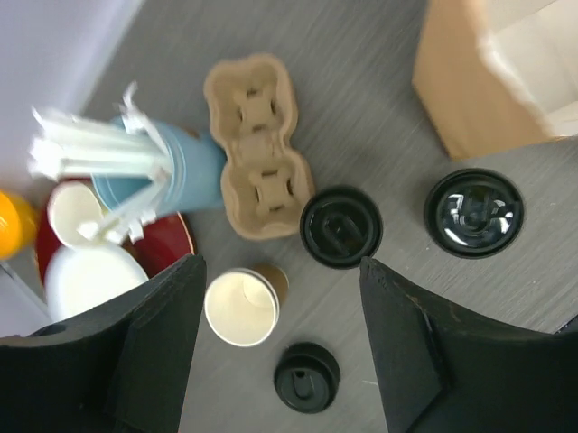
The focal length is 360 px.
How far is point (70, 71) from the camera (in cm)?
54.8
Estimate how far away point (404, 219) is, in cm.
44.8
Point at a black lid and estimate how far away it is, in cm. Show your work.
Pixel: (341, 229)
Opposite edges: (307, 249), (374, 204)
Span in pixels = √((374 - 307)² + (249 - 204)²) = 81 px
Actual span ≈ 8.5 cm
Distance = focal length · actual span / span in pixels = 360 · 8.5 / 81 = 37.8 cm
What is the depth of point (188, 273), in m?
0.122
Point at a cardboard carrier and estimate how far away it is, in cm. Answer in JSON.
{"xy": [497, 69], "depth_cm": 17.4}
